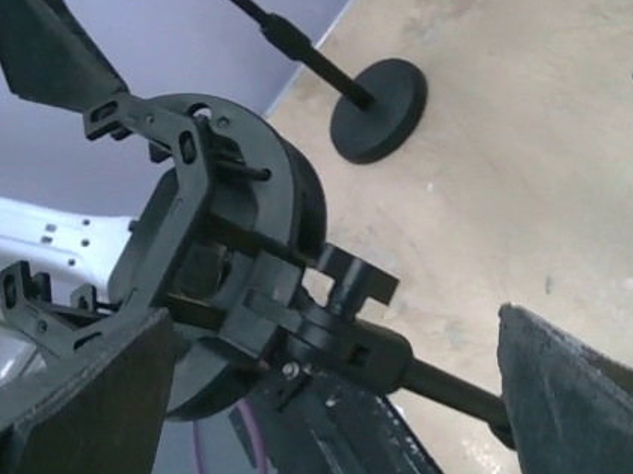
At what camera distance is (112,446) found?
0.345 feet

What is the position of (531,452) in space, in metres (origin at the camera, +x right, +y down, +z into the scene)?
(0.038, 0.038, 0.115)

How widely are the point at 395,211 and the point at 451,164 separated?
6.2 centimetres

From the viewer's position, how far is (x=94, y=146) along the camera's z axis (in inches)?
30.30

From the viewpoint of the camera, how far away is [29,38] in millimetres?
240

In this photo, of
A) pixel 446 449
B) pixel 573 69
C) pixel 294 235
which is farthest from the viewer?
pixel 573 69

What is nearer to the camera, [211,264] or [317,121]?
[211,264]

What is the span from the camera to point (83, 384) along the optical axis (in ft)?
0.31

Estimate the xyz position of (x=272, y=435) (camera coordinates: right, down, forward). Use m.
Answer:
(-0.037, 0.166, 0.550)

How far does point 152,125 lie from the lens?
20.0cm

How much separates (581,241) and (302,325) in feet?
0.99

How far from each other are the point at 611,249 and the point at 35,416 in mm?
395

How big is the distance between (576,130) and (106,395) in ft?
1.42

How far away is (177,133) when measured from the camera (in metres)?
0.19

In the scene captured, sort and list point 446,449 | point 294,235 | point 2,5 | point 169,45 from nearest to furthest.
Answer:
point 294,235 → point 2,5 → point 446,449 → point 169,45

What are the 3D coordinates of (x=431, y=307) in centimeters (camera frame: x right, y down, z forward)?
(8.7, 5.3, 49.3)

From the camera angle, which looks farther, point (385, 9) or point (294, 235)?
point (385, 9)

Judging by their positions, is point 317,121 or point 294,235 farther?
point 317,121

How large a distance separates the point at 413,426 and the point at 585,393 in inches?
15.24

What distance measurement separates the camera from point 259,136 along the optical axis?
0.20 metres

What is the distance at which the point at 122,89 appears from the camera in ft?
0.75

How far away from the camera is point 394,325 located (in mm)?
512

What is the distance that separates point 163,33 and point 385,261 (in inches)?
15.39
